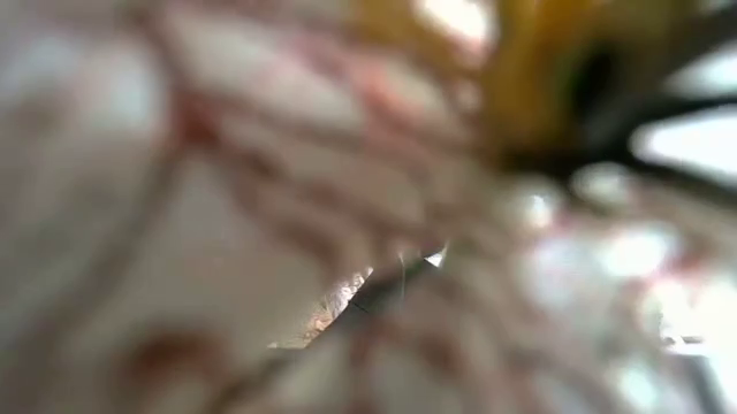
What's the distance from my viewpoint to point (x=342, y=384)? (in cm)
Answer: The image puts point (x=342, y=384) at a depth of 3.6 cm.
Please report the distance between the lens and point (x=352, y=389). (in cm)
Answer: Looking through the camera, point (x=352, y=389) is about 3.6 cm away.
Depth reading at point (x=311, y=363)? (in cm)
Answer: Along the camera's viewing axis, point (x=311, y=363) is 3.5 cm out.
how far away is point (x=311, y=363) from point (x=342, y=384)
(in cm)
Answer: Going straight from point (x=342, y=384) to point (x=311, y=363) covers 0.4 cm.
